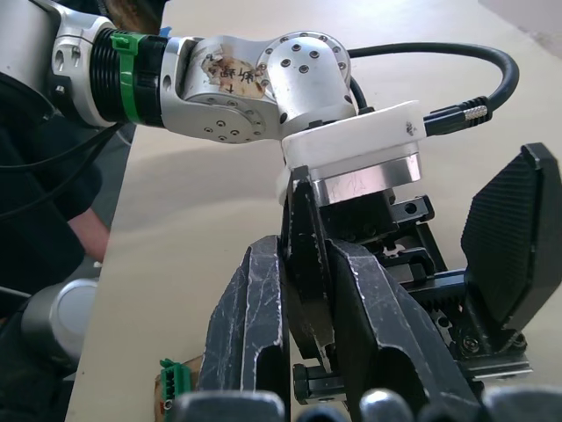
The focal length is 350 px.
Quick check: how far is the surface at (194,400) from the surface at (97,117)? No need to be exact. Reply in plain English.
Straight-line distance, the surface at (194,400) to the surface at (97,117): 229 mm.
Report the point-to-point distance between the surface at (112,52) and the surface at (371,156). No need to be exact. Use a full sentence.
The direct distance between the surface at (112,52) and the surface at (371,156) works out to 182 mm.
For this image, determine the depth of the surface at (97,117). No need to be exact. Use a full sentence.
Looking through the camera, the surface at (97,117) is about 228 mm away.
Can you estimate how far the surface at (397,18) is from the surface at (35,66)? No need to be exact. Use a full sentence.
Going straight from the surface at (35,66) to the surface at (397,18) covers 341 mm.
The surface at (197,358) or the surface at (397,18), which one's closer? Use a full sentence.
In this photo, of the surface at (397,18) and the surface at (197,358), the one closer to the camera is the surface at (197,358).
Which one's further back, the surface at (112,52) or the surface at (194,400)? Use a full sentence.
Of the surface at (112,52) and the surface at (194,400), the one sitting further away is the surface at (112,52).
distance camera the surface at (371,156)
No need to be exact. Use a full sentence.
From where the picture was taken, the surface at (371,156) is about 112 mm away.
